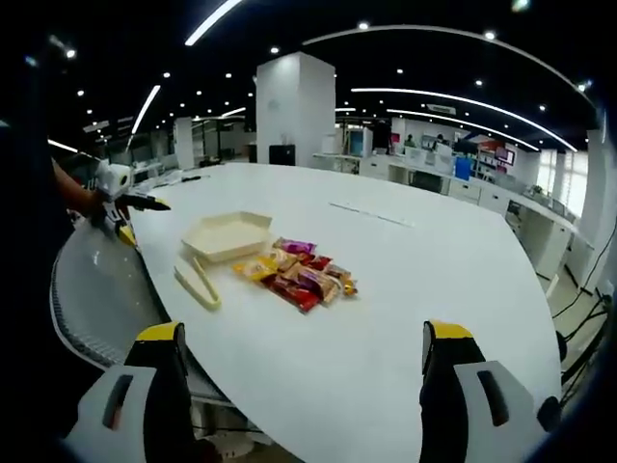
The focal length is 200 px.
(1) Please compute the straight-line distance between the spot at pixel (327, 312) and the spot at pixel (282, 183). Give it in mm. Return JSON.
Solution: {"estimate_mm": 812}
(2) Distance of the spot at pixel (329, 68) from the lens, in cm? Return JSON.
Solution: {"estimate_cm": 278.5}
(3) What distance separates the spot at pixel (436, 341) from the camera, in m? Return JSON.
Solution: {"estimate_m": 0.071}
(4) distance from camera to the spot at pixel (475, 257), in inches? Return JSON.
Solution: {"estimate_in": 14.8}
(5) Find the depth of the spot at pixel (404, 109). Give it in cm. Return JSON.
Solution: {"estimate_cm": 485.9}
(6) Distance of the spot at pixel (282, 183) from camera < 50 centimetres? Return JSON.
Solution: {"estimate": false}
